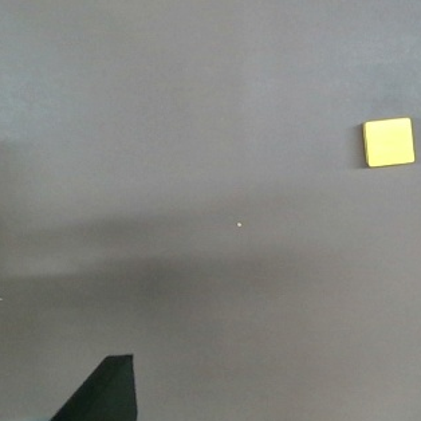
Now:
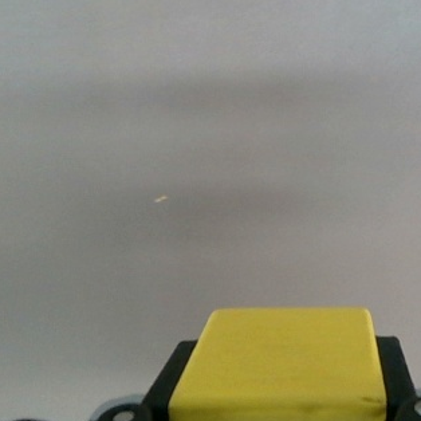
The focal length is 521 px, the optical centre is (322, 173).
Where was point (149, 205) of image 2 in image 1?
[230, 231]
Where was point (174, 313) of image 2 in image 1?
[249, 322]
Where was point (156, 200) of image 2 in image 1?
[235, 226]
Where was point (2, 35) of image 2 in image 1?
[120, 104]
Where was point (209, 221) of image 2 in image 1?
[278, 242]
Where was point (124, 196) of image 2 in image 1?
[209, 224]
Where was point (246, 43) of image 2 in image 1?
[305, 101]
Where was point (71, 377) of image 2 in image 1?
[160, 386]
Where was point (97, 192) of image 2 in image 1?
[188, 222]
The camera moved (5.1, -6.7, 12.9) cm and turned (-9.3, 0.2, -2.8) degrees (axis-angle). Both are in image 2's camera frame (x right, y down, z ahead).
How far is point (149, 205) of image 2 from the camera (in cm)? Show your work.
In image 1: (230, 231)
Lens distortion: small
Without the rotation = (230, 231) rotated by (9.3, -0.2, 2.8) degrees = (228, 142)
Parallax in x = 228 - 149 = 79 px
Pixels from centre = 228 - 322 = -94 px
Depth = (focal length · move right - pixels from centre · move ahead) / parallax = (521 · 5.1 - (-94) · 12.9) / 79 = (2657.1 - (-1212.6)) / 79 = 3869.7 / 79 = 49.0 cm
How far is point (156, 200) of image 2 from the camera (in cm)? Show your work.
In image 1: (235, 226)
Lens distortion: small
Without the rotation = (235, 226) rotated by (9.3, -0.2, 2.8) degrees = (233, 137)
Parallax in x = 233 - 156 = 77 px
Pixels from centre = 233 - 322 = -89 px
Depth = (focal length · move right - pixels from centre · move ahead) / parallax = (521 · 5.1 - (-89) · 12.9) / 77 = (2657.1 - (-1148.1)) / 77 = 3805.2 / 77 = 49.4 cm
